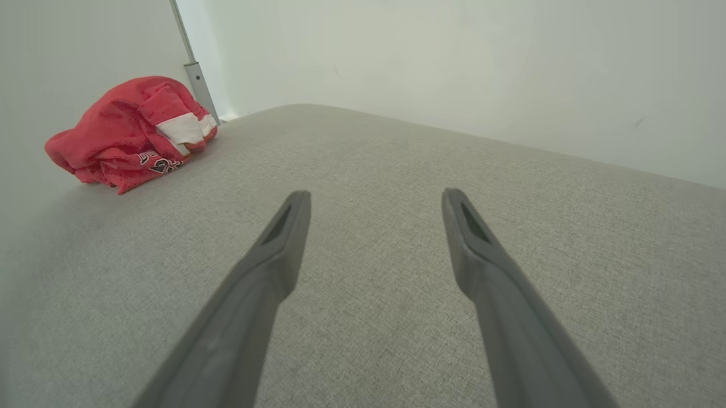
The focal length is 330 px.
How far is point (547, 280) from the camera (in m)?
0.208
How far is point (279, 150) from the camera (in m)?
0.435
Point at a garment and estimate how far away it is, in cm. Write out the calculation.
Location: (131, 132)
Edge pixels: (81, 181), (189, 92)
Span in pixels = √((189 − 81)² + (181 − 92)²) = 140 px
True span ≈ 17.1 cm
Depth = focal length × true span / span in pixels = 330 × 17.1 / 140 = 40.3 cm
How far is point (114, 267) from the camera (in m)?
0.276
